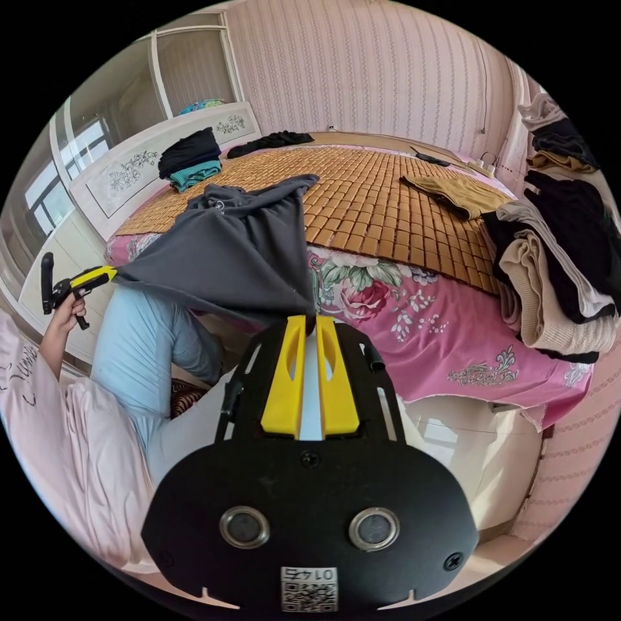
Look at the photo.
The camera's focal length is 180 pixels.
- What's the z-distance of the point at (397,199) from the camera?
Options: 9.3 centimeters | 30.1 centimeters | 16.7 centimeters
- 30.1 centimeters
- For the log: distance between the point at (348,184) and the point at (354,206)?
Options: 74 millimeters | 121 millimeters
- 121 millimeters
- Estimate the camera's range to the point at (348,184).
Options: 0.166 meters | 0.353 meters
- 0.353 meters
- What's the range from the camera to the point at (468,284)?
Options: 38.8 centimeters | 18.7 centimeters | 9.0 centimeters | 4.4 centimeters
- 18.7 centimeters
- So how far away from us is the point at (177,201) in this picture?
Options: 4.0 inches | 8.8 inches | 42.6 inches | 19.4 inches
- 19.4 inches
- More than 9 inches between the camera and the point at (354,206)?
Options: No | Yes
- Yes
